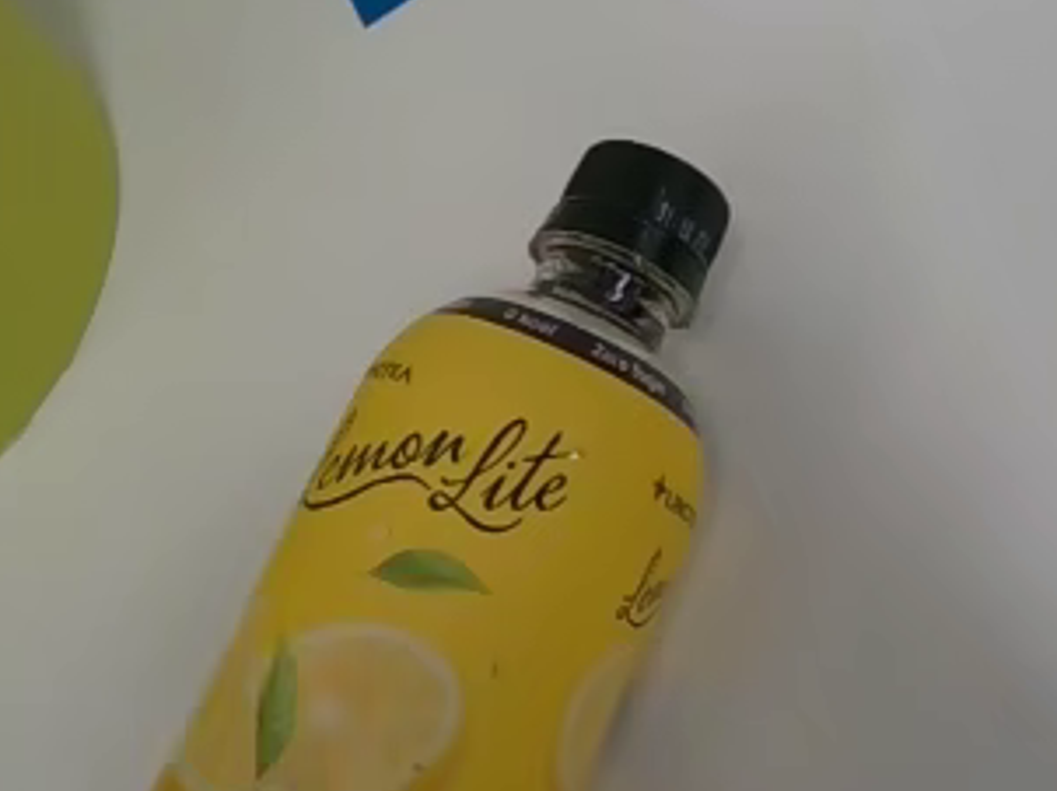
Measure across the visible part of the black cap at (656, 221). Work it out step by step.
True span ≈ 2.9 cm
Endpoints: (565, 193), (719, 241)
Span in pixels = √((719 − 565)² + (241 − 193)²) = 161 px
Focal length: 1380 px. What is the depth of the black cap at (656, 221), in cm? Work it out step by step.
Distance from the camera = focal length × true span / span in pixels = 1380 × 2.9 / 161 = 24.9 cm
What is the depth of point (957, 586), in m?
0.243
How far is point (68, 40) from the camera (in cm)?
37.9
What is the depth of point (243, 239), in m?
0.330
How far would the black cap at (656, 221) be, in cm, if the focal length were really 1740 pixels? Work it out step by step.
Distance from the camera = focal length × true span / span in pixels = 1740 × 2.9 / 161 = 31.3 cm
